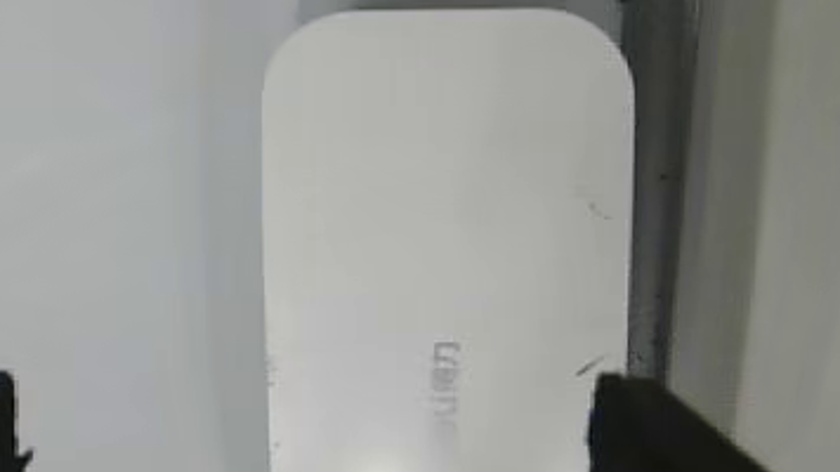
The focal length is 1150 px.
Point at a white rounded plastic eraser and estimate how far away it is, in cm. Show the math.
Location: (447, 149)
Endpoints: (270, 359), (624, 359)
Size in the image = 624 - 270 = 354 px
True size ≈ 5.9 cm
Depth = focal length * true size / size in the image = 1150 * 5.9 / 354 = 19.2 cm
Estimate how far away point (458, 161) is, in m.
0.187
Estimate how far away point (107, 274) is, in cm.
23.0
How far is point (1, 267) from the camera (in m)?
0.232
